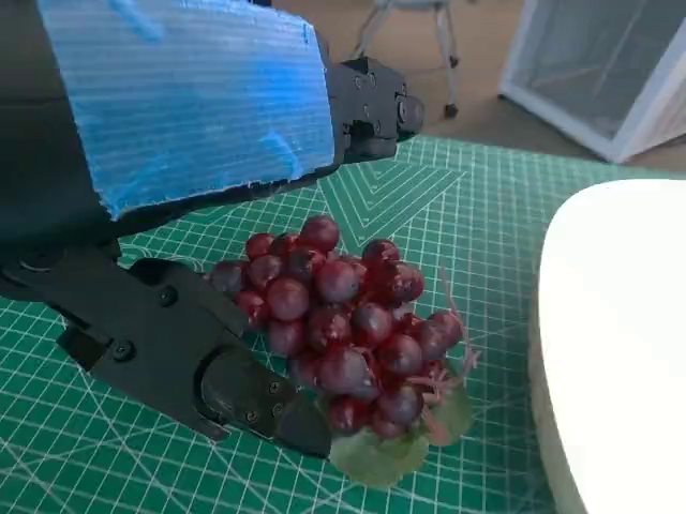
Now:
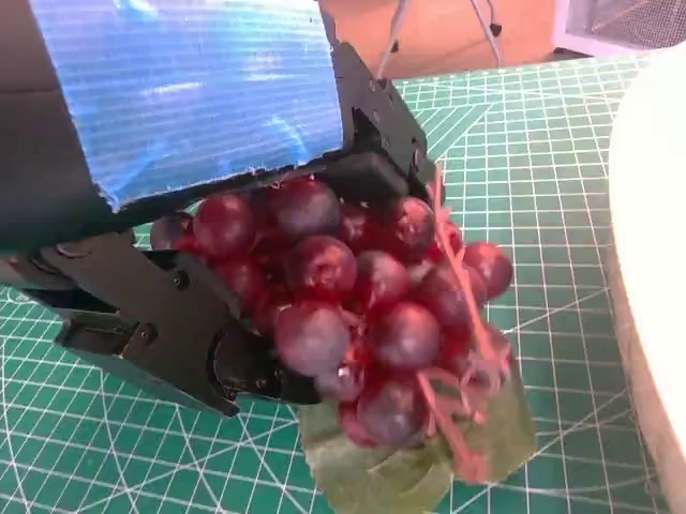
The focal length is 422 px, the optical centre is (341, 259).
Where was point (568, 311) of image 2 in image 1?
[498, 335]
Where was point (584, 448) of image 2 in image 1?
[498, 418]
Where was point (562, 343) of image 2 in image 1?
[492, 354]
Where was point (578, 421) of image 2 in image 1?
[495, 401]
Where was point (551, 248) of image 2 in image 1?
[492, 292]
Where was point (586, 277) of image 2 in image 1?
[511, 315]
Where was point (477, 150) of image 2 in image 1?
[450, 208]
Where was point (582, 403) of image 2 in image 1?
[499, 391]
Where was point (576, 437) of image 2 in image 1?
[493, 411]
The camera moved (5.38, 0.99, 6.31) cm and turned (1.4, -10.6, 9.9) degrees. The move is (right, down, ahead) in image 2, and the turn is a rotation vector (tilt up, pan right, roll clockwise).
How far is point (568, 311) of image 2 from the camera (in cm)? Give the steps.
In image 1: (498, 335)
Lens distortion: small
With the camera's turn undone = (498, 335) rotated by (-1.4, 10.6, -9.9) degrees = (609, 315)
Disparity in x = 609 - 568 = 41 px
Pixels from centre = 609 - 341 = 268 px
Depth = (focal length · move right - pixels from centre · move ahead) / disparity = (422 · 5.38 - 268 · 6.31) / 41 = (2270.36 - 1691.08) / 41 = 579.28 / 41 = 14.1 cm
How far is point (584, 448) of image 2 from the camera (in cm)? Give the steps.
In image 1: (498, 418)
Lens distortion: small
With the camera's turn undone = (498, 418) rotated by (-1.4, 10.6, -9.9) degrees = (626, 407)
Disparity in x = 626 - 584 = 42 px
Pixels from centre = 626 - 341 = 285 px
Depth = (focal length · move right - pixels from centre · move ahead) / disparity = (422 · 5.38 - 285 · 6.31) / 42 = (2270.36 - 1798.35) / 42 = 472.01 / 42 = 11.2 cm
